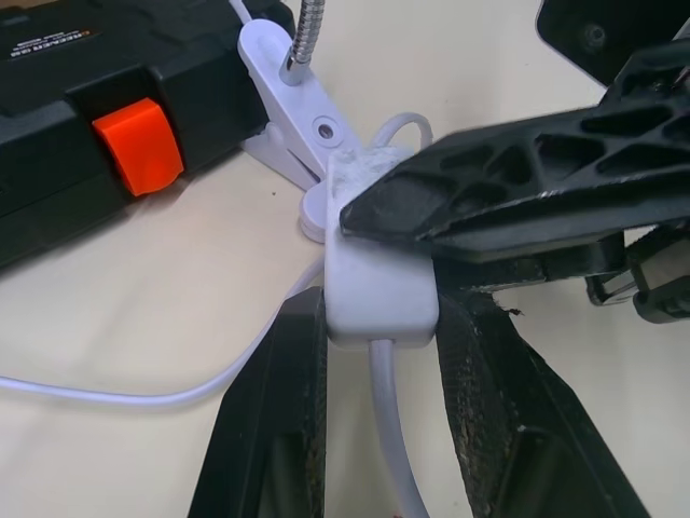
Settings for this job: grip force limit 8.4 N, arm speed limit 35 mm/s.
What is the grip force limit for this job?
8.4 N

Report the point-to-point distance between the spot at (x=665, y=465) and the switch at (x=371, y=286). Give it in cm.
13.8 cm

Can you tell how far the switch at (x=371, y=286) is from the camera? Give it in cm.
9.1 cm

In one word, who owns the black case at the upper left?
Unknown

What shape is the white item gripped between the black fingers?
It is a rectangular box with rounded corners.

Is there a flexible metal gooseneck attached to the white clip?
Yes, a silvery ribbed gooseneck rises from the clip.

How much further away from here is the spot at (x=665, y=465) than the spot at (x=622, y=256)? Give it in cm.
2.8 cm

